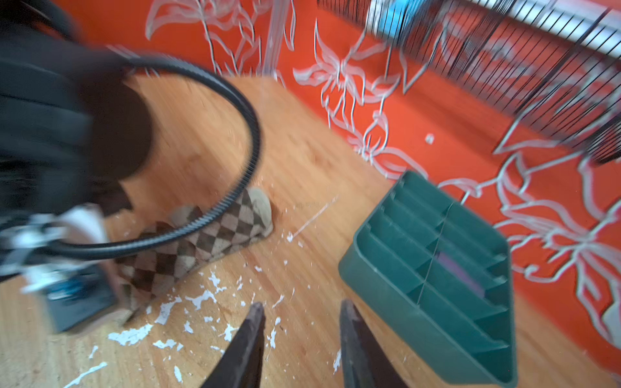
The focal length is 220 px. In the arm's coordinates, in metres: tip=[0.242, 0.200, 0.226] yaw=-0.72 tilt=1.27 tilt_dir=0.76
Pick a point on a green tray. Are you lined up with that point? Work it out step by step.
Green tray: pixel (432, 257)
Spot straight below the gripper: (247, 380)
Error right in the picture ≈ 0.277 m
Error up in the picture ≈ 0.150 m
Picture right, in the arm's axes = (cos(yaw), sin(yaw)) = (cos(-0.72), sin(-0.72)) = (0.752, -0.659)
Picture up, in the arm's axes = (-sin(yaw), cos(yaw)) = (0.659, 0.752)
Move = error right × picture right + error up × picture up = 0.277 × (0.752, -0.659) + 0.150 × (0.659, 0.752) = (0.307, -0.070) m
New position = tip + move = (0.242, 0.200) + (0.307, -0.070) = (0.549, 0.130) m
Distance to move = √(0.307² + (-0.070)²) = 0.315 m
Lined up (within 0.02 m)? 0.315 ≥ 0.02, so no
